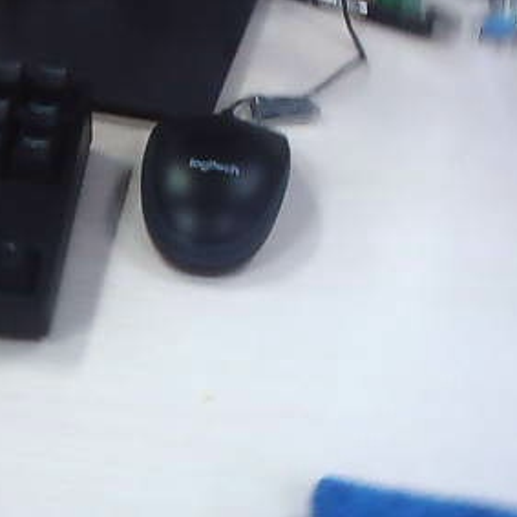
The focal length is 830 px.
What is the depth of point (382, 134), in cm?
43.6
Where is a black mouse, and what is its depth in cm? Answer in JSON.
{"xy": [216, 192], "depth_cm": 32.3}
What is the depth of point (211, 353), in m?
0.295
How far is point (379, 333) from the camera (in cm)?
31.3
